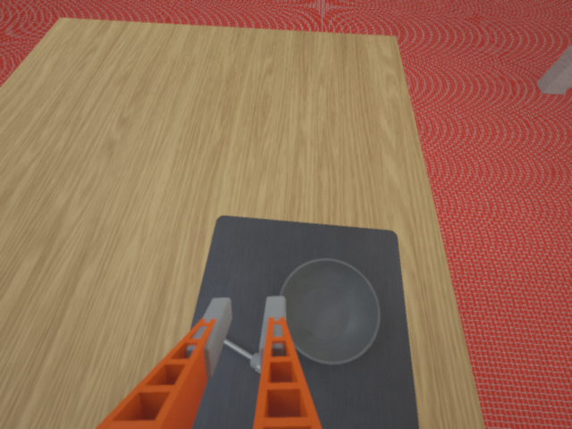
Guess how far the spot at (474,166) is from the lens. approximately 1.66 metres
Guess how far the bowl @ (331,311) is from the lens. approximately 0.38 metres
Guess how far the spot at (264,68) is from the lens. approximately 0.64 metres
Guess how far the spot at (203,21) is from the lens. approximately 2.37 metres
Guess how far the spot at (416,96) is from the lens. approximately 1.95 metres
